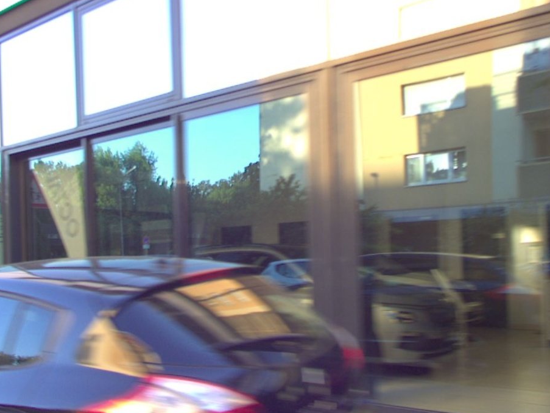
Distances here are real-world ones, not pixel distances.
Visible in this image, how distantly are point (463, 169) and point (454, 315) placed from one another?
3.57 feet

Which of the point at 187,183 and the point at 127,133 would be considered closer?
the point at 187,183

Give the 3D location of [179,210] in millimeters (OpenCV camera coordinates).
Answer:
(-1011, 41, 6333)

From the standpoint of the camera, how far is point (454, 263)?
497 centimetres

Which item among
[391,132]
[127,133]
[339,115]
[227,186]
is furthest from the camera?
[391,132]

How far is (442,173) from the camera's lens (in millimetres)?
4991

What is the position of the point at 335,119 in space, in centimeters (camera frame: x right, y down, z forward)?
(51, -73, 554)

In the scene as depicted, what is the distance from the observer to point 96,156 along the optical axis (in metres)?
7.33

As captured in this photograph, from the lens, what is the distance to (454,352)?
188 inches

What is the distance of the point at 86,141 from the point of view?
25.1 ft

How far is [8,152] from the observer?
823cm

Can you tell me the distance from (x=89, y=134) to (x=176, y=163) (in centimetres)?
163

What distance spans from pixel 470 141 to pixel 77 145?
486 cm

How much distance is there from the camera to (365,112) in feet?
17.8

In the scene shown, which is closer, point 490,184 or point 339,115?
point 490,184

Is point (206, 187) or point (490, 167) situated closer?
point (490, 167)

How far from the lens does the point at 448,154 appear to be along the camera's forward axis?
5000 millimetres

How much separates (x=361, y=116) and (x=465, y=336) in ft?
6.38

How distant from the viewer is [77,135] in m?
7.44

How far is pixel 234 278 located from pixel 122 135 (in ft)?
15.5

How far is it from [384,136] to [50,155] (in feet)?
63.5

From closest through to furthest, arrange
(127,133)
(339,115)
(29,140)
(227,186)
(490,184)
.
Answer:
(490,184) → (339,115) → (127,133) → (29,140) → (227,186)

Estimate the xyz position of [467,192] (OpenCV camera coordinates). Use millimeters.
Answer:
(1449, -91, 4943)
